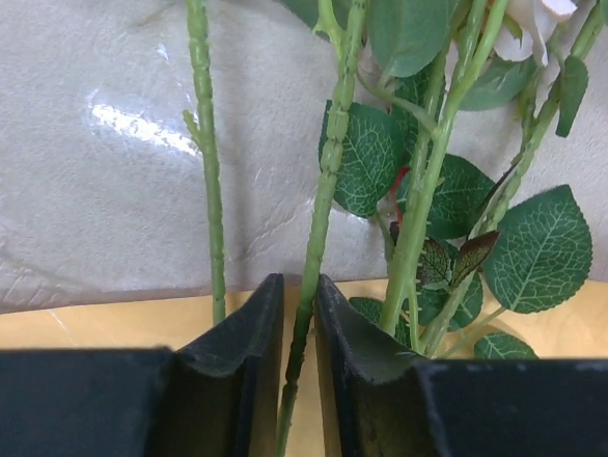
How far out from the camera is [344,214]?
15.7cm

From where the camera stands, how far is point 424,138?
0.125 meters

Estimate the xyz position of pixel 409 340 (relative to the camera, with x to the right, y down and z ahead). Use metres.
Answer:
(0.038, 0.040, 0.145)

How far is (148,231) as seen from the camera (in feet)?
0.507

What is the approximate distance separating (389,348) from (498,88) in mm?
116

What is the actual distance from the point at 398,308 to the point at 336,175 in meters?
0.048

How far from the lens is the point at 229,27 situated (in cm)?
15.0

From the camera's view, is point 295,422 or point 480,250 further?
point 295,422

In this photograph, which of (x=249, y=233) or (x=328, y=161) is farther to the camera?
(x=249, y=233)

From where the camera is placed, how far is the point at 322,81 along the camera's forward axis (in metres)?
0.153

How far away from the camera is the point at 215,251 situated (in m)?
0.152

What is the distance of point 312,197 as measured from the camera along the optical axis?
0.156m

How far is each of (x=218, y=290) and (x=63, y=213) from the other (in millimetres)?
66

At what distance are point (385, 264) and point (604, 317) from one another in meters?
0.091

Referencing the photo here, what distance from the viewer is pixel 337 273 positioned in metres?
0.159

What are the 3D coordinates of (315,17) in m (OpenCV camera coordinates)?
(0.004, -0.072, 0.140)

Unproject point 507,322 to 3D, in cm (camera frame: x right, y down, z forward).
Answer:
(7.9, 3.7, 15.8)

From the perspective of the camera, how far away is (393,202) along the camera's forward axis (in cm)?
15.1

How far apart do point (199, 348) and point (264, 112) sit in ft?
0.327
